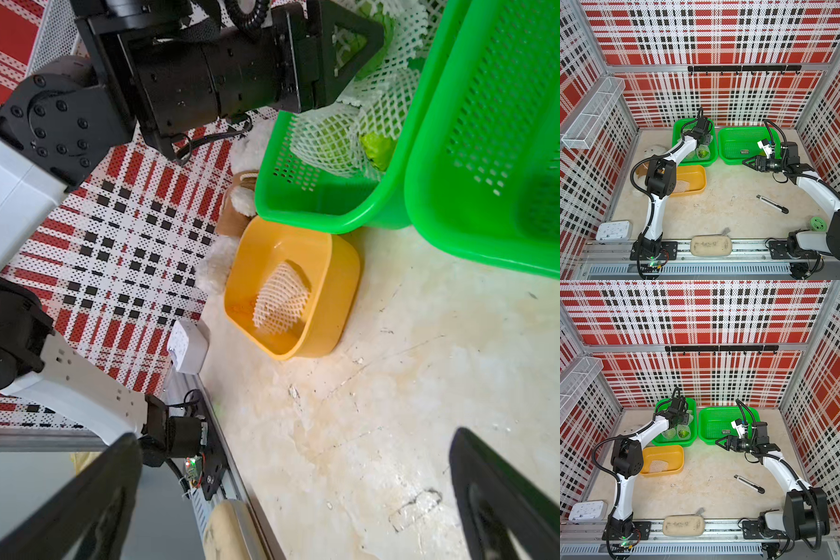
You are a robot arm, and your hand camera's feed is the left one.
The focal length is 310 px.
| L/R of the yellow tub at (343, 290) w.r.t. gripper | Right. |
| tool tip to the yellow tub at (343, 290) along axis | 25.1cm. |
